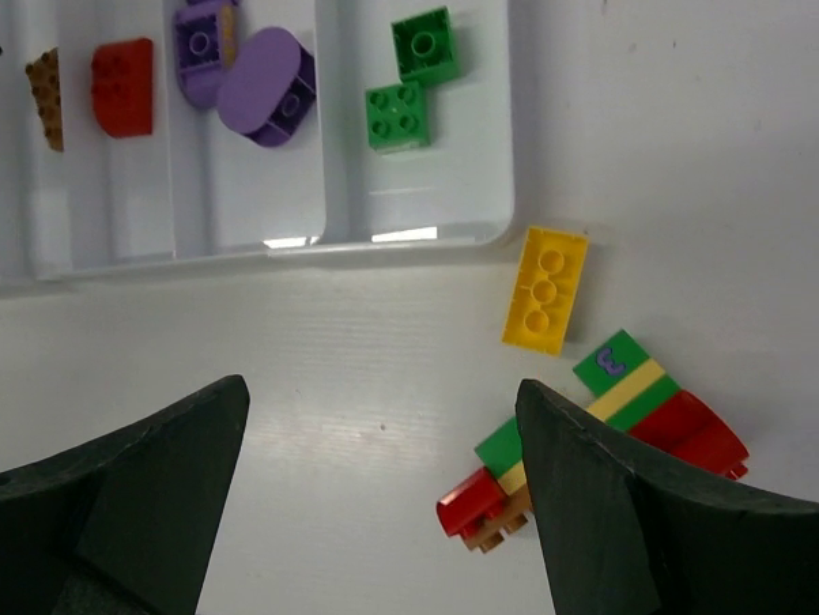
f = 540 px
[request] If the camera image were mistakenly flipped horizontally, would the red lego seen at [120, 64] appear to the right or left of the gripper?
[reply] right
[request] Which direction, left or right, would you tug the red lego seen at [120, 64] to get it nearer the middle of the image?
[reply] right
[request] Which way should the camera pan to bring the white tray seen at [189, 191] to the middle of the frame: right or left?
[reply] left
